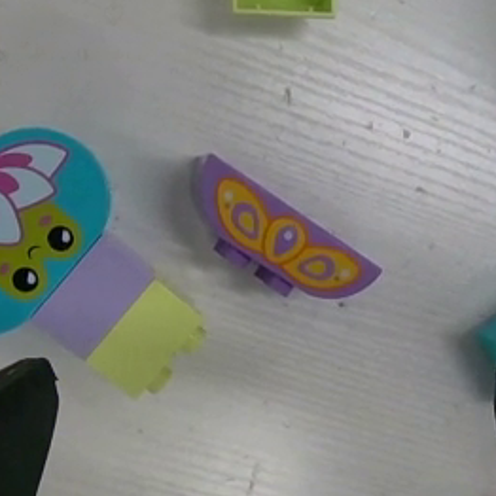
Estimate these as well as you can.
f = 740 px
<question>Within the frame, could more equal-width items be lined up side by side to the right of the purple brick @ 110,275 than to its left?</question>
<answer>yes</answer>
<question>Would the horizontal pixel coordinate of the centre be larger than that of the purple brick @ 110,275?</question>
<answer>yes</answer>
